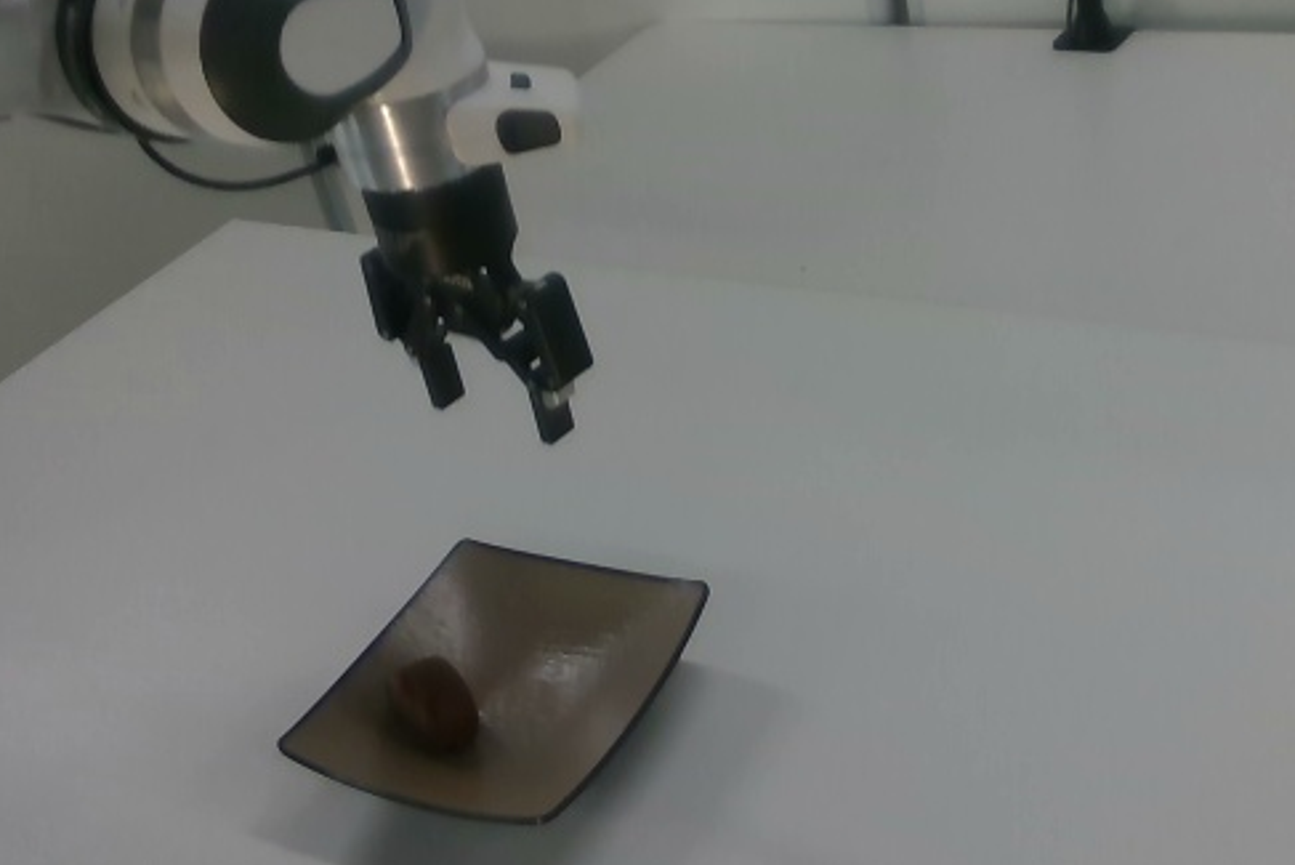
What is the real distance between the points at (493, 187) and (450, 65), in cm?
7.5
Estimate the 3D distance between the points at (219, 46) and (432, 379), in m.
0.301
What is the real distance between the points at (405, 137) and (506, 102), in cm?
5.4
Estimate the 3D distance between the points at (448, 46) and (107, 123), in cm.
16.5
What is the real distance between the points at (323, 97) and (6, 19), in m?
0.147
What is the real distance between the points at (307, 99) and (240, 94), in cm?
2.9
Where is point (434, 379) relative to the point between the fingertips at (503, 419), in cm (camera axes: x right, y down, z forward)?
-4.3, -2.3, 1.0
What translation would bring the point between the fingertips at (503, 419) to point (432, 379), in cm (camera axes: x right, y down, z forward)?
-4.4, -2.3, 0.8
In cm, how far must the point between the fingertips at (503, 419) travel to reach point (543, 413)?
5.4
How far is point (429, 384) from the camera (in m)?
0.957
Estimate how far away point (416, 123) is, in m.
0.806
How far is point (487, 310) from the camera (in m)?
0.879
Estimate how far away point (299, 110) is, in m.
0.721
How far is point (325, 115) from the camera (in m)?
0.735
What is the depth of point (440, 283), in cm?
89.4
